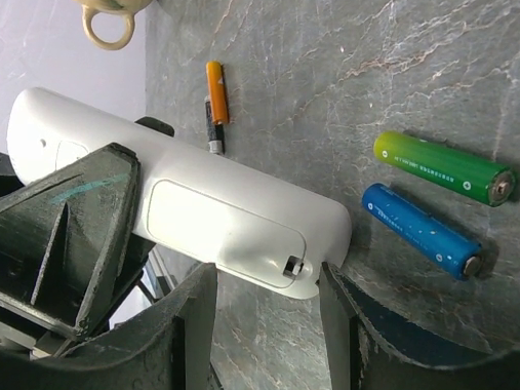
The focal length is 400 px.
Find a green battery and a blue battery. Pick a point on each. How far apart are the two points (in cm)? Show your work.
Green battery: at (484, 181), depth ~ 9.3 cm
Blue battery: at (454, 252), depth ~ 10.3 cm
Difference in the image plane ~ 1.8 cm
Depth difference = 10.3 - 9.3 = 1.0 cm
Distance = sqrt(difference in the image plane**2 + depth difference**2) = sqrt(1.8**2 + 1.0**2) = 2.1 cm
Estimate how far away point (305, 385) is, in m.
0.199
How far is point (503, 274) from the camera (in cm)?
10.1
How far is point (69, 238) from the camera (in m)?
0.158
